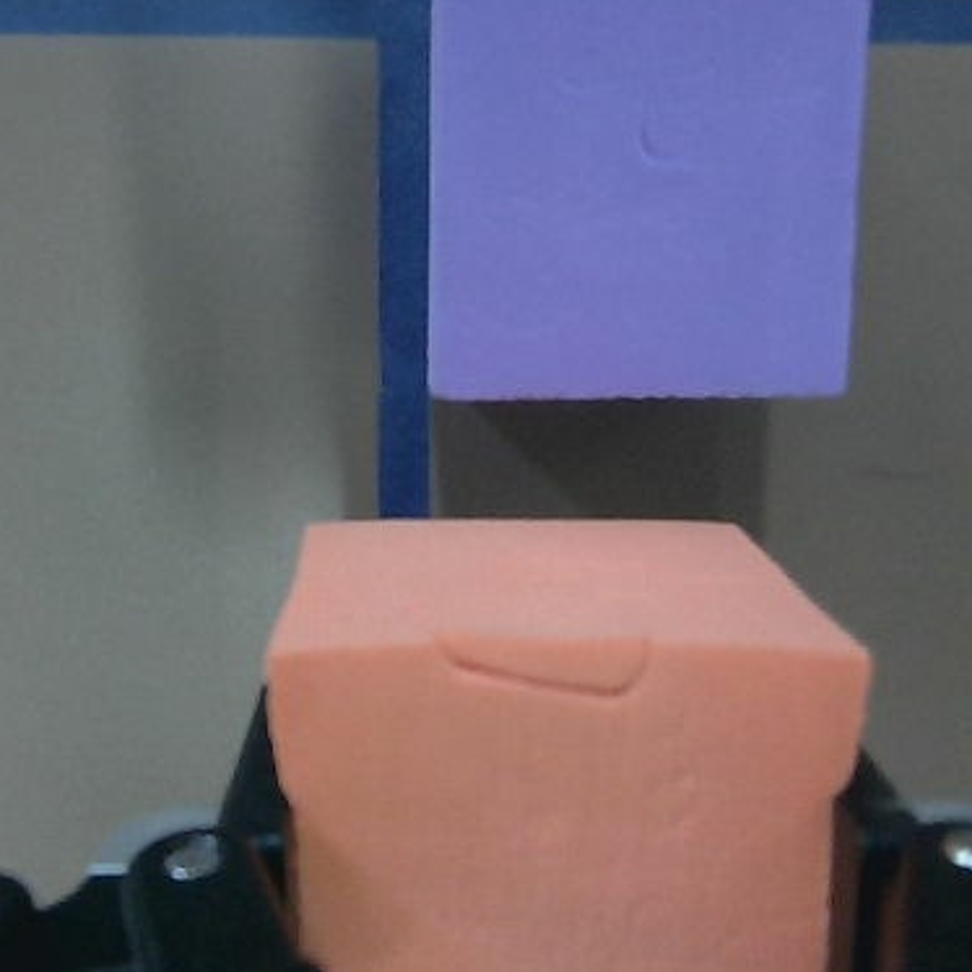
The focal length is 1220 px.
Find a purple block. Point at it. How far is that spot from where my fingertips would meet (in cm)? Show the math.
Where the fingertips would meet: at (543, 738), depth ≈ 15.9 cm
Purple block: at (651, 107), depth ≈ 16.4 cm
Forward = object depth - fingertip depth = 16.4 - 15.9 = 0.5 cm
Right of the fingertips ≈ 1.5 cm
Down from the fingertips ≈ -8.4 cm
Distance = sqrt(forward^2 + right^2 + down^2) = sqrt(0.5^2 + 1.5^2 + (-8.4)^2) = 8.5 cm
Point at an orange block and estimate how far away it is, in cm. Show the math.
Pixel: (565, 739)
Edges: (289, 796), (832, 796)
Apparent size = 832 - 289 = 543 px
Actual size ≈ 5.6 cm
Depth = focal length * actual size / apparent size = 1220 * 5.6 / 543 = 12.6 cm
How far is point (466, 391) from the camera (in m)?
0.17
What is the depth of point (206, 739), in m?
0.24
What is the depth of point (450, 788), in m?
0.12
